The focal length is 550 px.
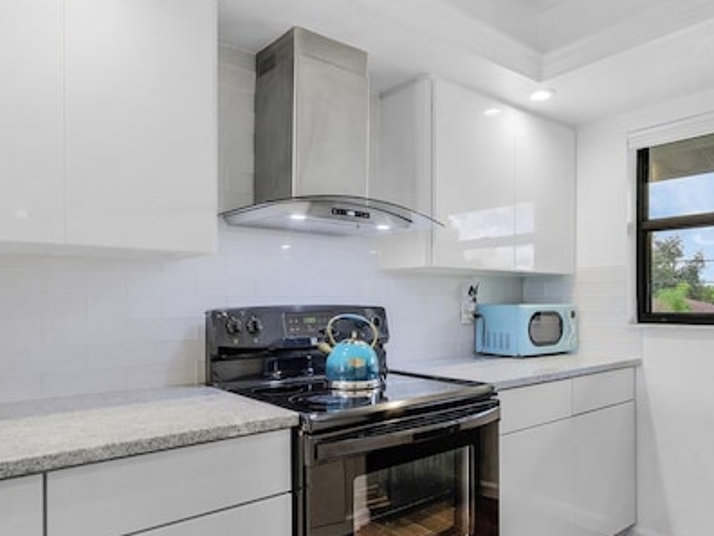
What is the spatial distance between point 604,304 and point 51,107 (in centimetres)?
260

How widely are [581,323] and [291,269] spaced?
1.69 meters

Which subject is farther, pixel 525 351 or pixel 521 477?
pixel 525 351

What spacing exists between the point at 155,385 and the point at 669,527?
2450mm

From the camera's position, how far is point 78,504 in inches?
45.3

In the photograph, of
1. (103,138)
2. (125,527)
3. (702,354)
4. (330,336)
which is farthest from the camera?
(702,354)

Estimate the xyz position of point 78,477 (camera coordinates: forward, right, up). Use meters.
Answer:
(1.15, -0.57, -0.43)

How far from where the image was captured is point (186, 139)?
5.51ft

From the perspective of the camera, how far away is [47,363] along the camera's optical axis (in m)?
1.71

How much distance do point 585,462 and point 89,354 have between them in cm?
203

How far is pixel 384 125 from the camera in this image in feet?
8.46

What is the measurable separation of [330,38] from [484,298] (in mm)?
1592

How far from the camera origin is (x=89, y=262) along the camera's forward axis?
1.81m

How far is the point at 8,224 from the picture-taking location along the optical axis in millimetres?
1398

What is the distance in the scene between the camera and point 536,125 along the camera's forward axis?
283 cm

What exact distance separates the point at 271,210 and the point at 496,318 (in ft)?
4.65

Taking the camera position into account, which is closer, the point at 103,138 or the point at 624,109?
the point at 103,138

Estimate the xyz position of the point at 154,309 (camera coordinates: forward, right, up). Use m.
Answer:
(1.93, -0.69, -0.15)

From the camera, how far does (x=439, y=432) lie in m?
1.68

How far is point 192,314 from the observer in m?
2.01

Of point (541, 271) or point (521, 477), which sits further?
point (541, 271)

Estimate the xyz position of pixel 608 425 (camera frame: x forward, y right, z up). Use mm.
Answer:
(2506, 1186, -739)

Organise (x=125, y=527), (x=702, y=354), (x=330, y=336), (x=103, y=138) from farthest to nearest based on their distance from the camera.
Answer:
(x=702, y=354), (x=330, y=336), (x=103, y=138), (x=125, y=527)
